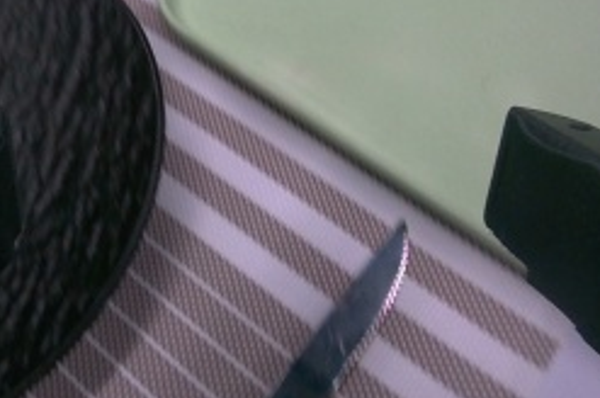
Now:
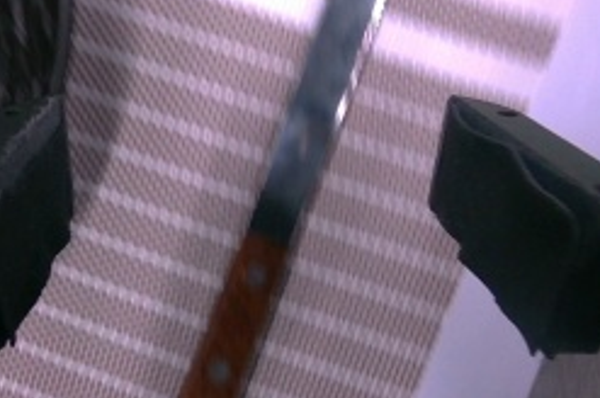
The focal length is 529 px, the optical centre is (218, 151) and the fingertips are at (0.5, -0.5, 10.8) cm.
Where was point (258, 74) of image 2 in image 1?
[263, 348]
